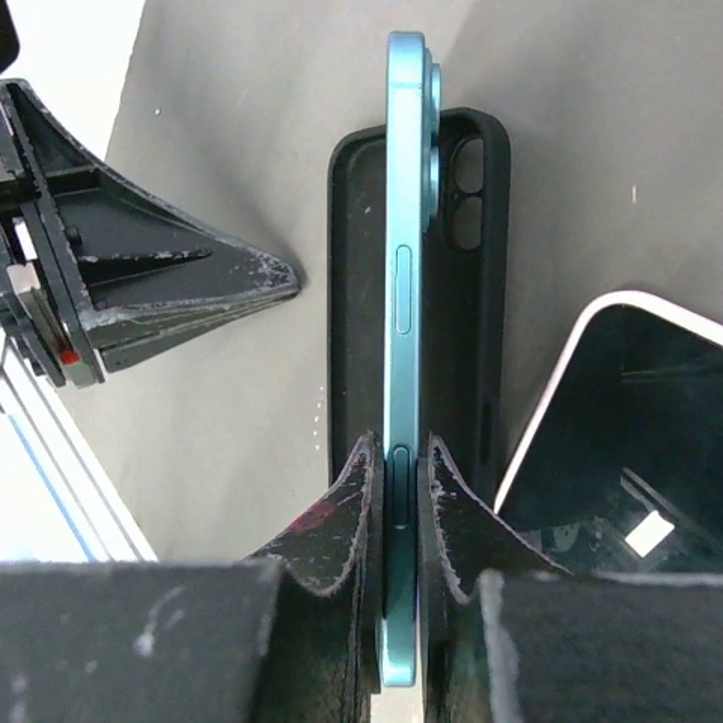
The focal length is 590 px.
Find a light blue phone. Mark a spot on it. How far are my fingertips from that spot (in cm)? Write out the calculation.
Where the fingertips would meet: pixel (406, 446), depth ~ 14.9 cm
Light blue phone: pixel (413, 74), depth ~ 11.0 cm
Ahead = object depth - fingertip depth = 11.0 - 14.9 = -3.9 cm
Right of the fingertips ~ 0.2 cm
Down from the fingertips ~ -7.5 cm
Straight-line distance = sqrt(ahead**2 + right**2 + down**2) = sqrt((-3.9)**2 + 0.2**2 + (-7.5)**2) = 8.5 cm
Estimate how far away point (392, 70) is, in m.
0.11
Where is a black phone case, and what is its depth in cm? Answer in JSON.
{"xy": [463, 277], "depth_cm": 19.1}
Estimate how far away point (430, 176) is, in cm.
11.9
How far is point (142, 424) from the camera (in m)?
0.34
